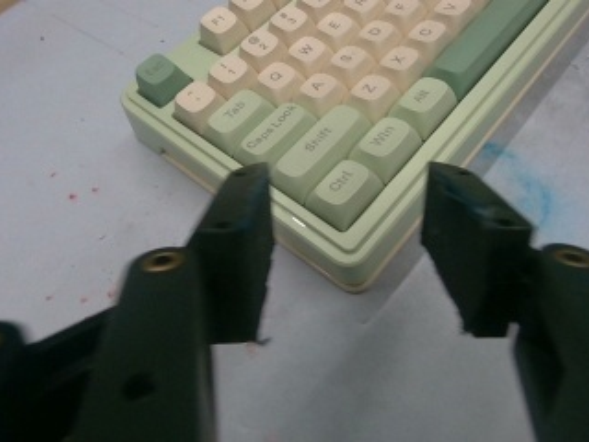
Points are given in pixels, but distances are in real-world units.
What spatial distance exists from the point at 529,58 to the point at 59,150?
236mm

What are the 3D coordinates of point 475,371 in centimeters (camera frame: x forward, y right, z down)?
(11.9, 5.6, 4.7)

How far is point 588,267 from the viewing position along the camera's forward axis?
0.222 ft

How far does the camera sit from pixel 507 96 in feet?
0.498

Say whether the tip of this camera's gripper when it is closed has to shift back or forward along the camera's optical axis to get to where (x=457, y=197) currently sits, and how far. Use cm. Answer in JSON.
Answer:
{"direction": "back", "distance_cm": 2.2}

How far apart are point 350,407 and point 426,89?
0.114m

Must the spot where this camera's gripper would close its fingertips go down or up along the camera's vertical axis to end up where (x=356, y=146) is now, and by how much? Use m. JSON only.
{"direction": "up", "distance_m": 0.022}

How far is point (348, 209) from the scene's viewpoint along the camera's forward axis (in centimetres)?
13.0

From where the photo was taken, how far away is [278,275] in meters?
0.154

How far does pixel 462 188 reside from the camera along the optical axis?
0.087 meters

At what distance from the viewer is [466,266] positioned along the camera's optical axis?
0.082 meters

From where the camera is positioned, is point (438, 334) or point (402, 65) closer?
point (438, 334)

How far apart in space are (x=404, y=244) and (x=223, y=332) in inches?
3.31

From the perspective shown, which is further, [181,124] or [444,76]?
[181,124]

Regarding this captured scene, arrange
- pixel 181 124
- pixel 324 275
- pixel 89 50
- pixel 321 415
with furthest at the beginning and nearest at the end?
pixel 89 50
pixel 181 124
pixel 324 275
pixel 321 415

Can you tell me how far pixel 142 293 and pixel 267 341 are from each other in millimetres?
79

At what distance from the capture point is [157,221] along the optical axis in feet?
0.602

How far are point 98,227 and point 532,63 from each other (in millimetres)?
202

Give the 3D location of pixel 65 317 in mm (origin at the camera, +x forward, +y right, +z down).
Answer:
(169, -92, 39)

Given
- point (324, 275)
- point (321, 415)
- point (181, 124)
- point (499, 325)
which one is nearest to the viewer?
point (499, 325)

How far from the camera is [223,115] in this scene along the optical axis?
160 mm

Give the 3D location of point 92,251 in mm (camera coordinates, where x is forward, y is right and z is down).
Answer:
(184, -89, 13)

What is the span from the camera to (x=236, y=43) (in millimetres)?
187

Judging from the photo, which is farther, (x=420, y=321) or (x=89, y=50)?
(x=89, y=50)

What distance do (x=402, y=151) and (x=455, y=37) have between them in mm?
64

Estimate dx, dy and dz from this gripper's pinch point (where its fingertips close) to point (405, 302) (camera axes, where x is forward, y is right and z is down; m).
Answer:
(0.029, 0.025, 0.033)

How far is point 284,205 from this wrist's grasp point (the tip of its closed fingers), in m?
0.038
